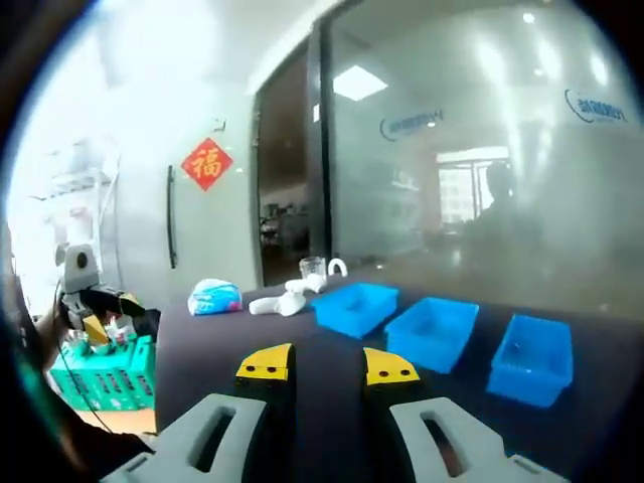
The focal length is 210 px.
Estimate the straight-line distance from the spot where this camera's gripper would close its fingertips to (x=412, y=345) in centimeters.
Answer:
19.4

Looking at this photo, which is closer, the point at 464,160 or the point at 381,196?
the point at 464,160

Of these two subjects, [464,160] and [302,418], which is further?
[464,160]

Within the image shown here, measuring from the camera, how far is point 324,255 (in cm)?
93.5

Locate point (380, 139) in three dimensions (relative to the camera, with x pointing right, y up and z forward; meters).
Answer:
(0.166, 0.378, 0.660)

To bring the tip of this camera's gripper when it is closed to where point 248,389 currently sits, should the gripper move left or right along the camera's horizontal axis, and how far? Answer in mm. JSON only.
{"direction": "left", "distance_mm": 43}

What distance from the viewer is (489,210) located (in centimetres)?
43.0

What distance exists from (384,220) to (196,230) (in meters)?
1.42

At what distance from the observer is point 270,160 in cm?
144.8

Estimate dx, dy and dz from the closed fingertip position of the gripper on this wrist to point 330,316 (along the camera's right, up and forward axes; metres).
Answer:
(-0.016, -0.077, 0.272)

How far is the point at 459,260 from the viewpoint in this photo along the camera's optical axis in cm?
52.3

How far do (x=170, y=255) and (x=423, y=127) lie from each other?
5.709 ft

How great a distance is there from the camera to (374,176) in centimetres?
71.5

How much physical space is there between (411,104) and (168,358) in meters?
0.89

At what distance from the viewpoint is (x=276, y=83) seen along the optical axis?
126.8 centimetres

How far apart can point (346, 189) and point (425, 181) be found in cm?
34.9

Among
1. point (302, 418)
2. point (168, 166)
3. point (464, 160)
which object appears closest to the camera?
point (302, 418)

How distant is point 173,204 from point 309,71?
133.0cm

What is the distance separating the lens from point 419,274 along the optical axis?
25.09 inches

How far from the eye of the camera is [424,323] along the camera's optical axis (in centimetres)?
37.2

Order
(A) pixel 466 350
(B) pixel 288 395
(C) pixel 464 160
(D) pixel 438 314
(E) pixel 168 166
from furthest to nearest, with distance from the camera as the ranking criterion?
(E) pixel 168 166 → (C) pixel 464 160 → (D) pixel 438 314 → (A) pixel 466 350 → (B) pixel 288 395

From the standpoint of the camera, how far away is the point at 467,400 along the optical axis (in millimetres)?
169

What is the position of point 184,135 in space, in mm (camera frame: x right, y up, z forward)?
(-1194, 911, 1230)

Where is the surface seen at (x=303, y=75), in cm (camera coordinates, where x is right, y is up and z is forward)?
(-18.7, 109.1, 101.5)

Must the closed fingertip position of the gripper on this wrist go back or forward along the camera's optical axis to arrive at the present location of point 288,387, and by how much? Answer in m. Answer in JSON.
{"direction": "back", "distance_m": 0.059}

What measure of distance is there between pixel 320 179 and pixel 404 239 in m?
0.45

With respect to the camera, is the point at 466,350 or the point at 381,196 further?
the point at 381,196
